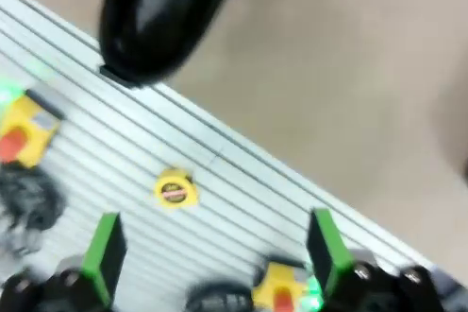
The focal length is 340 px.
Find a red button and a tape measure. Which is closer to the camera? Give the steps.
Red button: at (7, 147), depth ≈ 39.7 cm
Tape measure: at (175, 187), depth ≈ 49.7 cm
Comparison: 39.7 < 49.7
Closer: red button
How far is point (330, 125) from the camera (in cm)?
30.4
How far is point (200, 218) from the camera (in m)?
0.544
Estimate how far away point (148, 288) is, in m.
0.641
